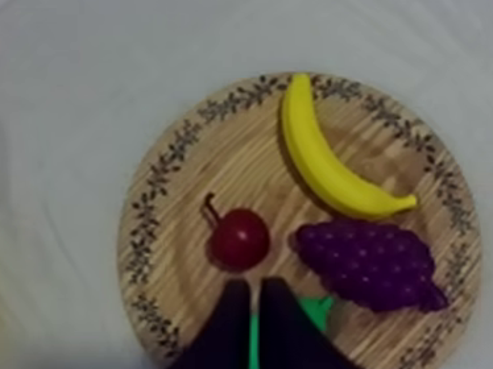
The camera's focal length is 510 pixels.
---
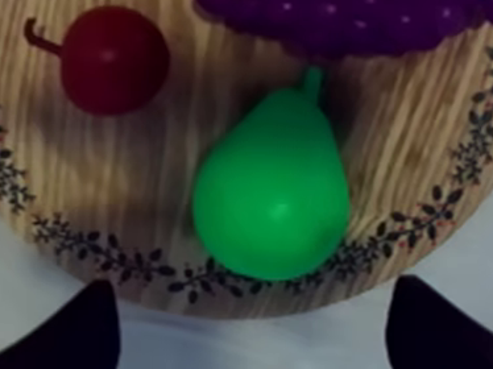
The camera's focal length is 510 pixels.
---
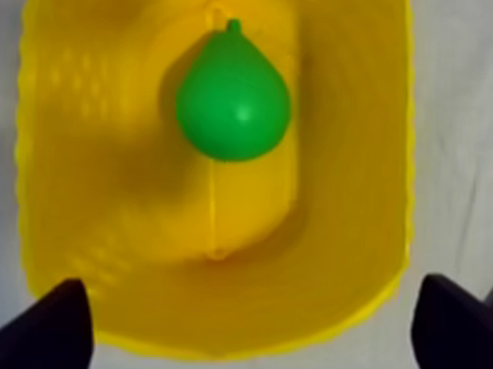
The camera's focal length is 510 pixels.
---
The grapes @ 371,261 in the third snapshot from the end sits 40cm from the camera.
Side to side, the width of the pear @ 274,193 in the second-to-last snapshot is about 7cm.
